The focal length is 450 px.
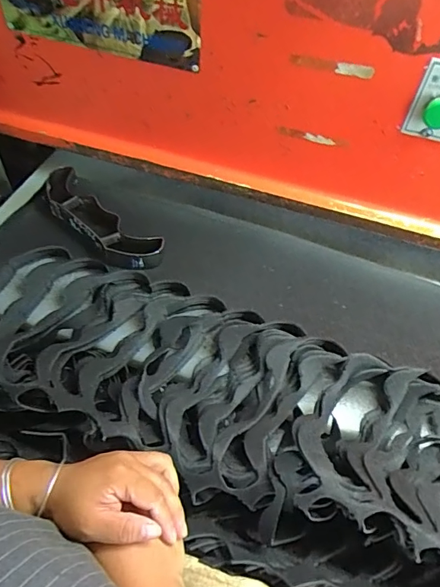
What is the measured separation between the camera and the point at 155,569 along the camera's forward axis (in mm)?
387

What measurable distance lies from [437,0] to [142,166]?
16.47 inches

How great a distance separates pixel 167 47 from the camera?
561 mm

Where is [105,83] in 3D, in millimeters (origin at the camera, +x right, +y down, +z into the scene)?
(-154, -284, 612)

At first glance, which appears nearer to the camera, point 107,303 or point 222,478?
point 222,478

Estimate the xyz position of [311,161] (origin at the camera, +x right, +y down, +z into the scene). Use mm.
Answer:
(128, -184, 631)

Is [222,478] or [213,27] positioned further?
[213,27]

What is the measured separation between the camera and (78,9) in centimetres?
54.1

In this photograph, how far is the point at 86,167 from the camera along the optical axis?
70.6 cm

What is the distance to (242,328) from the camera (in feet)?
1.911

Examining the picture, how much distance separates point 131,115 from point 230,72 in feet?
0.530

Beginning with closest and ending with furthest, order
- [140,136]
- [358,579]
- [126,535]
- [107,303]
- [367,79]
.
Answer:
1. [126,535]
2. [358,579]
3. [367,79]
4. [107,303]
5. [140,136]

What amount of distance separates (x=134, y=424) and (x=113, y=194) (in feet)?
1.306

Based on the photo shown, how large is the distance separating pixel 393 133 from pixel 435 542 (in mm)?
460

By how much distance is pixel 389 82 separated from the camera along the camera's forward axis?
0.529 metres

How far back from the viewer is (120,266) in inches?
24.56

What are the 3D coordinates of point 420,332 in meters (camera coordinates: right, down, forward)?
(0.270, 0.053, 0.611)

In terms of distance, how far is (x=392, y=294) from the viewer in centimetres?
64.0

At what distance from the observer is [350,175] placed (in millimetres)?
631

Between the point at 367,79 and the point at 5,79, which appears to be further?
the point at 5,79

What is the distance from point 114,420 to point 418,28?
52.4 cm

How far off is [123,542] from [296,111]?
0.519 m

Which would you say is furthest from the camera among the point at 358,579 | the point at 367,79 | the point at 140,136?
the point at 140,136
